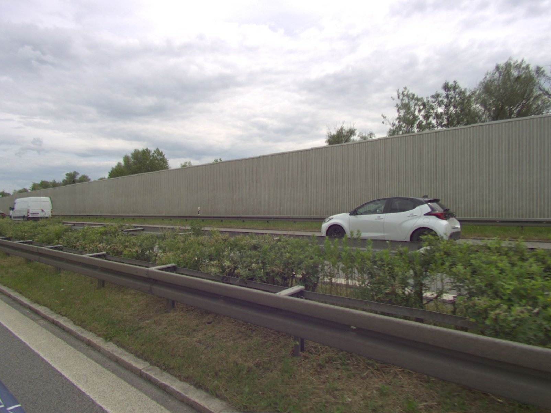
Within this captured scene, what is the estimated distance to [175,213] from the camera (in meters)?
28.7

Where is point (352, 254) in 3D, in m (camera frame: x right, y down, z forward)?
(0.74, 0.46, 3.39)

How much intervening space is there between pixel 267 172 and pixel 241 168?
2.39 meters

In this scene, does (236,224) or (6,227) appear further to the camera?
(236,224)

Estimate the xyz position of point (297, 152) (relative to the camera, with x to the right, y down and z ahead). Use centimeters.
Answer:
(130, -312, 2050)

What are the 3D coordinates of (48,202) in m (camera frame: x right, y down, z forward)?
(-19.76, -0.31, 28.86)

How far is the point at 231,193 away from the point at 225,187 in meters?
0.72

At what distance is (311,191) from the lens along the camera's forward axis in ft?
65.7

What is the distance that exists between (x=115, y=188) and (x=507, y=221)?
117 ft

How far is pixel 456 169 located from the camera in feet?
50.3

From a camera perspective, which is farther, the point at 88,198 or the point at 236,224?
the point at 88,198

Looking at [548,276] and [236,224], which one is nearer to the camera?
[548,276]

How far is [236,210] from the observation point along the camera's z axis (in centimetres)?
2395

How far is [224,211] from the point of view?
2483cm

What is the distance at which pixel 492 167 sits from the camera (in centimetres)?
1453

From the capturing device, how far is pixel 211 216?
75.0 feet

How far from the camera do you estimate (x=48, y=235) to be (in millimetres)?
8246

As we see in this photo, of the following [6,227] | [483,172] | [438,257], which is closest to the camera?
[438,257]

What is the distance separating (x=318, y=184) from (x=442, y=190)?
6406 millimetres

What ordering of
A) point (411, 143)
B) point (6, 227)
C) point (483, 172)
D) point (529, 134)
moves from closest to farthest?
point (6, 227) → point (529, 134) → point (483, 172) → point (411, 143)

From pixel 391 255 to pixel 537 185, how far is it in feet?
45.3

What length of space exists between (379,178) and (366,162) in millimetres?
1071

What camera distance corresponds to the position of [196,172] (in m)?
26.8
